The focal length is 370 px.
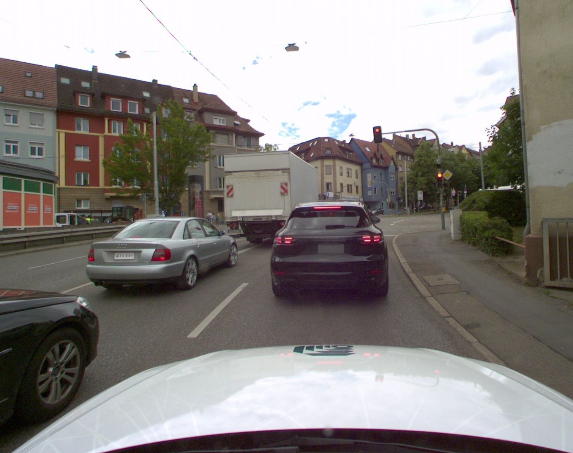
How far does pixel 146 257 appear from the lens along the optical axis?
21.4 ft

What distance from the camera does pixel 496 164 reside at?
15984 mm

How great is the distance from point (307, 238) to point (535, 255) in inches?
153

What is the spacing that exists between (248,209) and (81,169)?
4052 centimetres

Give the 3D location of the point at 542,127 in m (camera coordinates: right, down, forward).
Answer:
(4.38, -1.66, 5.80)

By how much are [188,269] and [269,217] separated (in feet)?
21.4

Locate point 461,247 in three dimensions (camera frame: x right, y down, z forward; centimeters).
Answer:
(518, 60, 1036)

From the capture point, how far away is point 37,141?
44.1 metres

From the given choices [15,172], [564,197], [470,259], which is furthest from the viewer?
[15,172]

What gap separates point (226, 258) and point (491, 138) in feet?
42.8

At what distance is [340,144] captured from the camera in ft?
245

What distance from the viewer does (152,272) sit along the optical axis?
6478 millimetres

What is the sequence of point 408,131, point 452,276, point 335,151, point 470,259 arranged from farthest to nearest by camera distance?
1. point 335,151
2. point 408,131
3. point 470,259
4. point 452,276

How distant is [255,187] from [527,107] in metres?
9.34

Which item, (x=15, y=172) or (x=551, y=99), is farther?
(x=15, y=172)

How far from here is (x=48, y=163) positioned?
44560 millimetres

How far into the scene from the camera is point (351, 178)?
241ft

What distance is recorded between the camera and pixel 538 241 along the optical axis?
5.83m

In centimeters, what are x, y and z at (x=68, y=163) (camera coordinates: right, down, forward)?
(-2554, -748, 4564)

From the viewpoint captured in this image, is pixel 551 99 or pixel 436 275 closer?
pixel 551 99

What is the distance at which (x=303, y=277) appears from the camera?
18.7 ft

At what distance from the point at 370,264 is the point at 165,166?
2900 centimetres

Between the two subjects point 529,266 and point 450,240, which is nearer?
point 529,266
